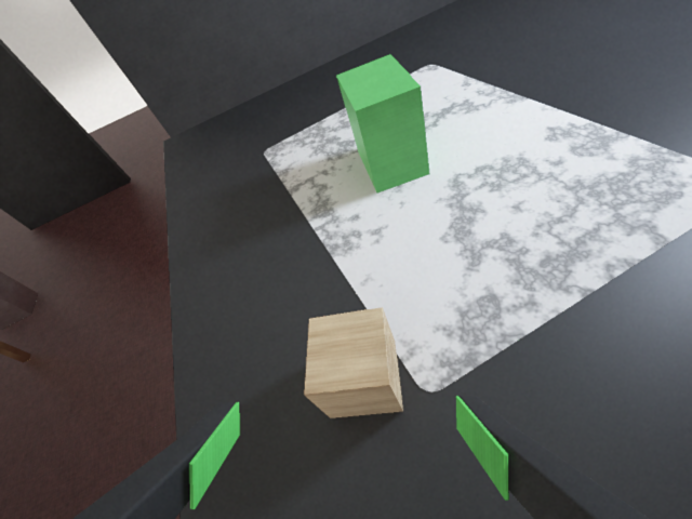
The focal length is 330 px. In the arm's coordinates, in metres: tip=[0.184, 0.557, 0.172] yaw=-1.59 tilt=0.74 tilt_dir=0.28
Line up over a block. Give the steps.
Block: at (353, 364)
Where the gripper would land if lowered straight down: (402, 471)
Gap right in the image ≈ -0.015 m
Gap up in the image ≈ 0.047 m
Image right, in the arm's axes = (cos(yaw), sin(yaw)) = (cos(-1.59), sin(-1.59)) = (-0.019, -1.000)
Image up, in the arm's axes = (-sin(yaw), cos(yaw)) = (1.000, -0.019)
Move = gap right · image right + gap up · image up = -0.015 · (-0.019, -1.000) + 0.047 · (1.000, -0.019) = (0.047, 0.014) m
Goal = tip + move = (0.184, 0.557) + (0.047, 0.014) = (0.231, 0.571) m
Distance to move = √(0.047² + 0.014²) = 0.049 m
Lined up to begin with (within 0.02 m)? 0.049 ≥ 0.02, so no
